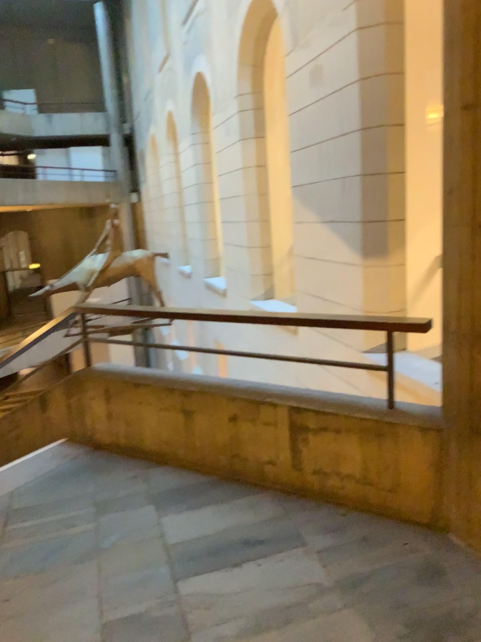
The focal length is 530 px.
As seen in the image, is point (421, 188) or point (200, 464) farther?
point (421, 188)

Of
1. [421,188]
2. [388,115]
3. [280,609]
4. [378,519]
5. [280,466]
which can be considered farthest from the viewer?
[421,188]

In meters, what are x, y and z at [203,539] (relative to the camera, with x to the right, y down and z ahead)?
(-0.17, 1.05, 2.47)

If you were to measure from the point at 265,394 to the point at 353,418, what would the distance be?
516mm

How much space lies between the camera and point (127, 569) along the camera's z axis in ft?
7.54

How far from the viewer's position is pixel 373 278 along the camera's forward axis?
4.70 meters

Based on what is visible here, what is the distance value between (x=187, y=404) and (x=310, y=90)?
3325 millimetres

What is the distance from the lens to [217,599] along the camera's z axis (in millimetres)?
2084

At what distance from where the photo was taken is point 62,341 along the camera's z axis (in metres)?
4.00

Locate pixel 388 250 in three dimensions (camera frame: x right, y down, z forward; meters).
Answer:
(1.30, -0.55, 4.64)

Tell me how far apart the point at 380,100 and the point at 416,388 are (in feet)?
7.79

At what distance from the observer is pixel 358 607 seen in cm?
198

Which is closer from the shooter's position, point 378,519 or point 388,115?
point 378,519

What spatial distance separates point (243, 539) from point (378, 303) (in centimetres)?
283

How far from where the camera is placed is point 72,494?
2975 mm

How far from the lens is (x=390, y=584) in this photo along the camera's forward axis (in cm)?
208

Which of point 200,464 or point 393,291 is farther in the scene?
point 393,291

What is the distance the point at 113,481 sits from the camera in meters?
3.10

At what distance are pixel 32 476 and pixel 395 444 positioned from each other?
214 centimetres

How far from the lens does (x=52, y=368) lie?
3.99 meters

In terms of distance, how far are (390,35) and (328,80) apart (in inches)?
25.1

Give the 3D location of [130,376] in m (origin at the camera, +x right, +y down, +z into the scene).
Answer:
(-0.70, 0.40, 3.40)

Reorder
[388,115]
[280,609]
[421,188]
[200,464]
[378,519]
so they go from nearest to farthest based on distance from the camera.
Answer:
1. [280,609]
2. [378,519]
3. [200,464]
4. [388,115]
5. [421,188]
